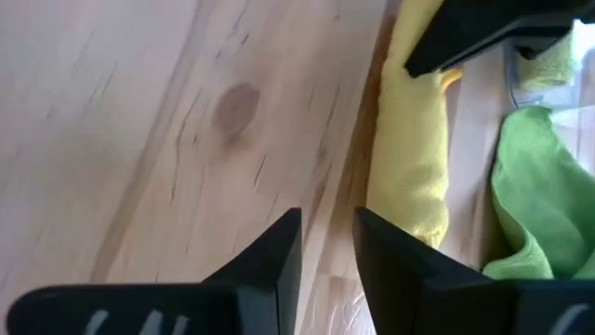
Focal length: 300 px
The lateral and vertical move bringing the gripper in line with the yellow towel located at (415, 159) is 5.0 cm right and 0.4 cm up.
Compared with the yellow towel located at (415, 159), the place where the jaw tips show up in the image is lower.
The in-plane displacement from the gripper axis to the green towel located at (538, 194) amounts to 20.2 cm right and 6.0 cm down.
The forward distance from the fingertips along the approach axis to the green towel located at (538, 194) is 14.7 cm.
